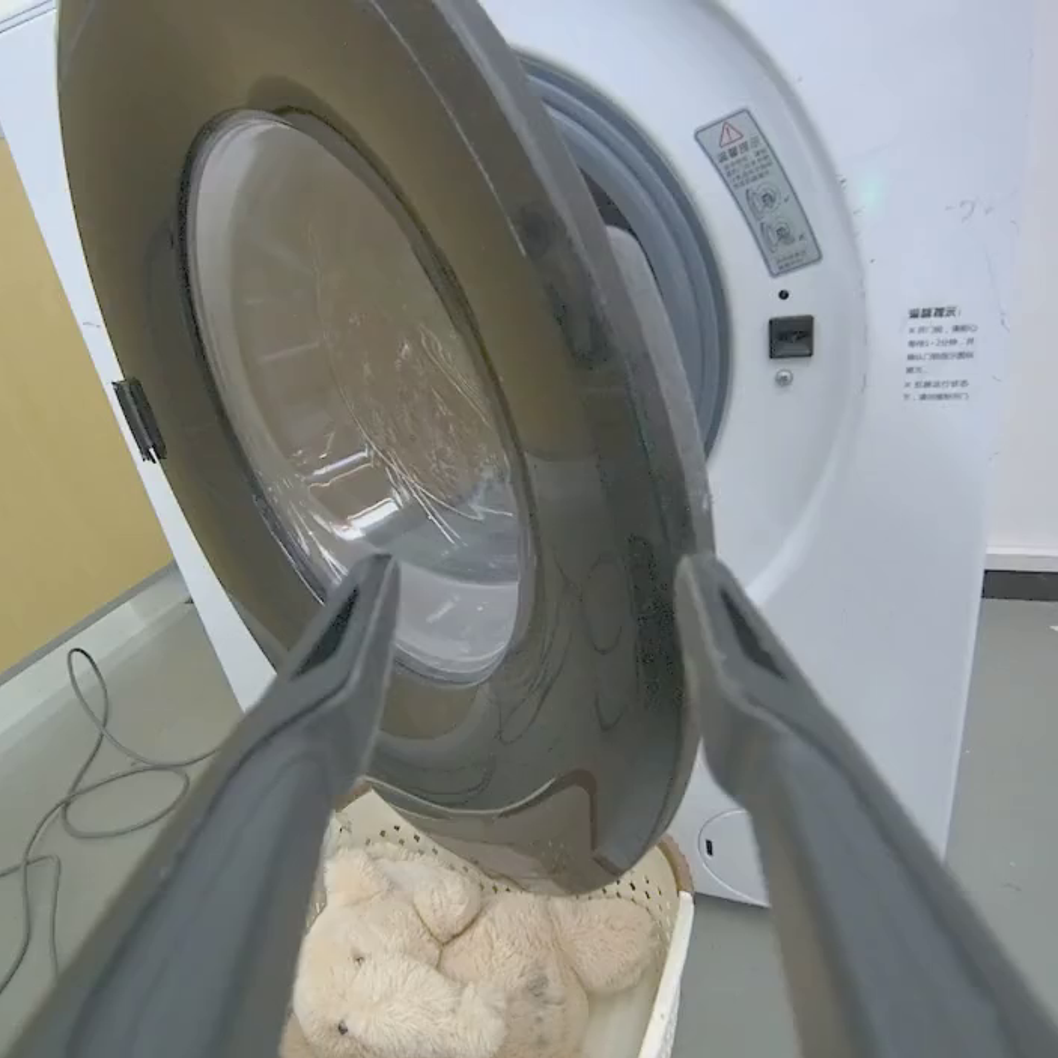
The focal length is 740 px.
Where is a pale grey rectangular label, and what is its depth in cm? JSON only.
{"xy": [732, 140], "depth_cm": 35.8}
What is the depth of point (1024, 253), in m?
0.741
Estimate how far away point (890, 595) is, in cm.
42.2
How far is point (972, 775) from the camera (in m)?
0.706
